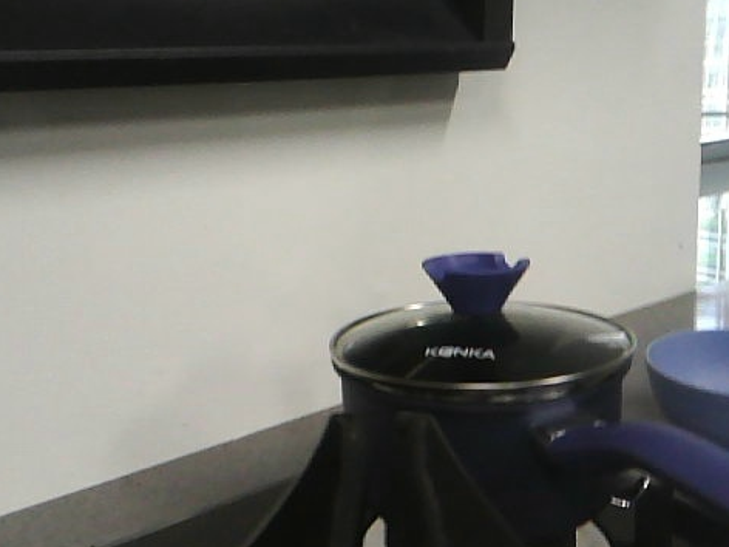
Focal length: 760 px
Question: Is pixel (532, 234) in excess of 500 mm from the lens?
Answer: yes

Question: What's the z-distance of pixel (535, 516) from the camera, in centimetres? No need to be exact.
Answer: Approximately 39 cm.

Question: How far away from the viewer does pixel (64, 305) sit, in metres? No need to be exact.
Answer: I'd say 0.56 m.

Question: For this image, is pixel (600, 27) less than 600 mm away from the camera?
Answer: no

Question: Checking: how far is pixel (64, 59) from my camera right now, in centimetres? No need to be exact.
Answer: It's 46 cm away.

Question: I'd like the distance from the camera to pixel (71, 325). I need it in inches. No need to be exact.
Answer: Close to 22 in.

